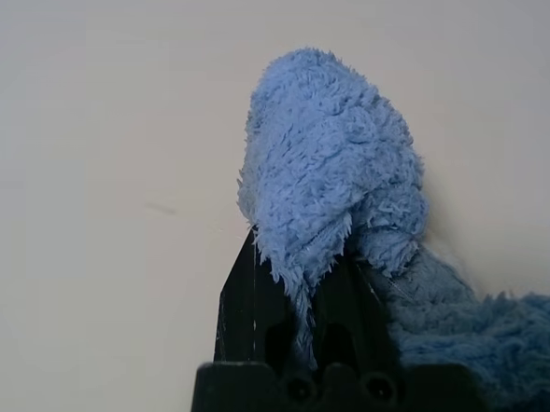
(1) Tell me the distance between the camera and the surface at <270, 84>.
Solution: 10.7 centimeters
(2) Which one is closer to the lens, the surface at <8, 253> or the blue terry rag at <326, 157>, in this image?
Solution: The blue terry rag at <326, 157>
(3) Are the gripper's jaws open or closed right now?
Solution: Closed on the cloth
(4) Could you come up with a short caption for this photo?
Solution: A robot gripper holds a fuzzy blue cloth above a pale surface.
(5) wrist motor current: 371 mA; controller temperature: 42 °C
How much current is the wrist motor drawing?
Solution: The wrist motor is drawing 371 mA.
(6) From where this photo was taken, how far away is the surface at <298, 162>?
Solution: 9.2 centimeters
(7) How far does the camera sit from the surface at <162, 248>?
Solution: 16.5 centimeters
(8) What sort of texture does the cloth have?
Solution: Fluffy, with short tufted fibers
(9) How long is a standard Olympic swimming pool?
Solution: A standard Olympic swimming pool is 50 meters long.
